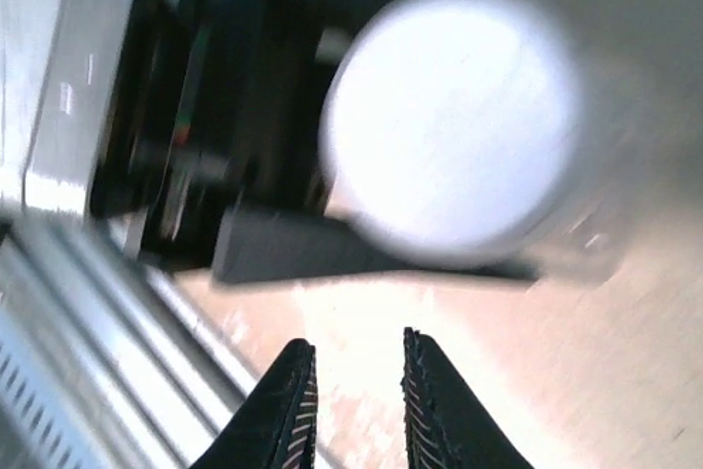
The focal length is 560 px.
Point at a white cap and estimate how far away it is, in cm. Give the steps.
Position in the image: (453, 115)
Edge pixels: (327, 102), (581, 144)
Apparent span = sqrt((581 - 327)**2 + (144 - 102)**2) = 257 px
True span ~ 3.7 cm
Depth = focal length * true span / apparent span = 560 * 3.7 / 257 = 8.1 cm
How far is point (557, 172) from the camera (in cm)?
7.2
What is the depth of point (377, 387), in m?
0.252
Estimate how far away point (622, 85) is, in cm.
21.7
